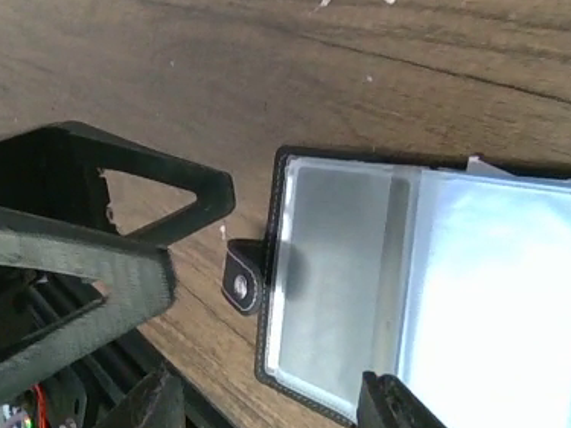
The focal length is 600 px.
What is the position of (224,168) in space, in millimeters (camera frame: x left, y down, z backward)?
(30, -22, -289)

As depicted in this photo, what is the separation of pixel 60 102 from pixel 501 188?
1.118 feet

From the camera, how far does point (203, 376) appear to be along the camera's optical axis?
0.986 feet

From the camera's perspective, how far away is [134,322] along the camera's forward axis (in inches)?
5.73

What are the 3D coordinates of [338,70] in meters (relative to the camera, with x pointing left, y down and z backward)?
(-0.021, -0.057, -0.238)

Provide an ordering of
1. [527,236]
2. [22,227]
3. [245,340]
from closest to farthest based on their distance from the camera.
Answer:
[22,227] < [527,236] < [245,340]

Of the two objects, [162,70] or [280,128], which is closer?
[280,128]

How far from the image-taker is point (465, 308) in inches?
7.41

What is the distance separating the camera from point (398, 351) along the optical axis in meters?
0.207

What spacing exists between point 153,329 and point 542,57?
0.243 metres

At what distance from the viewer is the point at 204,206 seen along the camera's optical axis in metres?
0.223

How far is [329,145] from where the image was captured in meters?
0.241

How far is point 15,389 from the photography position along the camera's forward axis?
148mm

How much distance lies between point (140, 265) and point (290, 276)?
11.1cm

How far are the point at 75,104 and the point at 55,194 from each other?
0.198m

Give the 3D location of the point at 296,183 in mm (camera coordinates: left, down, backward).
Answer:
(-4, -13, -244)

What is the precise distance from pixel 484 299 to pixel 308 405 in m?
0.096

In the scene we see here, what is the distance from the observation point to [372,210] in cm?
21.6

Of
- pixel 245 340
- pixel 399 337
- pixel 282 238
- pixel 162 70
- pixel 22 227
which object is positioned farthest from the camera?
pixel 162 70

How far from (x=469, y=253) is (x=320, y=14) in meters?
0.119

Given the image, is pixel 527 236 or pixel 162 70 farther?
pixel 162 70

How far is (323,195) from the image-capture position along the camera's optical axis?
234mm

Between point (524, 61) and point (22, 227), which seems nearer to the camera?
point (22, 227)
